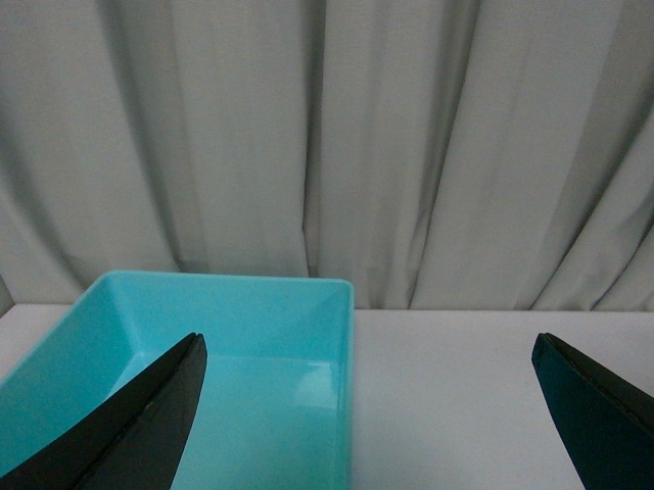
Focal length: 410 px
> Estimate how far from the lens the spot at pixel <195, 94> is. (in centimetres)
roughly 34.4 centimetres
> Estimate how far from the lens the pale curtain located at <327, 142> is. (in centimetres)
roughly 37.0 centimetres
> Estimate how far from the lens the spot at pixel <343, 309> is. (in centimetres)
roughly 38.9 centimetres
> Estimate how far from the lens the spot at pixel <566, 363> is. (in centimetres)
roughly 8.7 centimetres
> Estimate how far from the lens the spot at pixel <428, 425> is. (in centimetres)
roughly 37.7 centimetres
